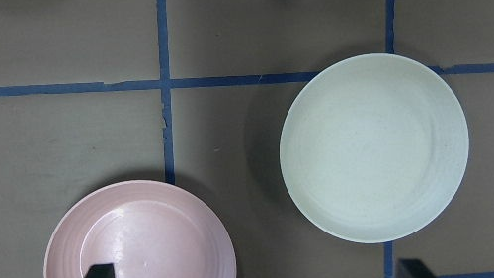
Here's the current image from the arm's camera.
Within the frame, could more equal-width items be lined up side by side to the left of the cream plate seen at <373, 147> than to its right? Yes
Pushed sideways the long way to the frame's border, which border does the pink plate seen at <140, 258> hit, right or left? Right
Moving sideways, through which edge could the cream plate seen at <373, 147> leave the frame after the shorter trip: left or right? Right
